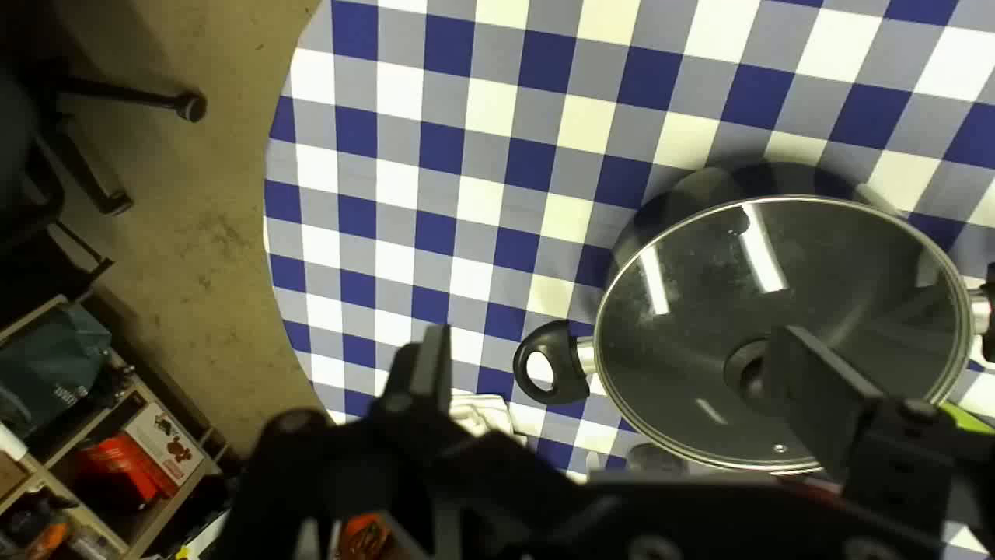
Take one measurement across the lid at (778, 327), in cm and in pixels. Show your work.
Physical size ~ 24.6 cm
Opposite edges: (623, 412), (933, 243)
Size in pixels = sqrt((933 - 623)**2 + (412 - 243)**2) = 353 px
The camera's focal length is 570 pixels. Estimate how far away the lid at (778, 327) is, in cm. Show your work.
Distance = focal length * physical size / size in pixels = 570 * 24.6 / 353 = 39.7 cm
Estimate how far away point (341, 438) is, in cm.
11.0
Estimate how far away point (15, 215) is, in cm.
126.5
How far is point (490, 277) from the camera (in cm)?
57.2
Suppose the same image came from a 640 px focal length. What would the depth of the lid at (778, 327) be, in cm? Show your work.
Distance = focal length * physical size / size in pixels = 640 * 24.6 / 353 = 44.6 cm
